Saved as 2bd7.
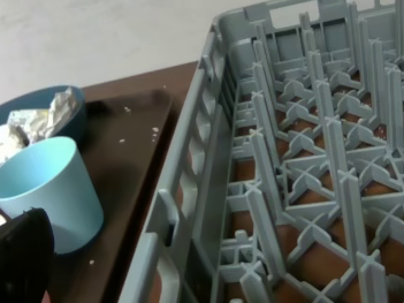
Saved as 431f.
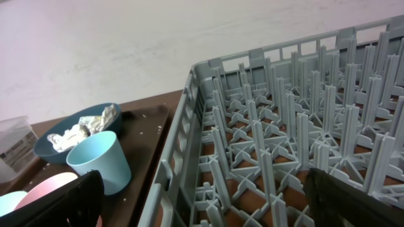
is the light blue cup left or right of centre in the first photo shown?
left

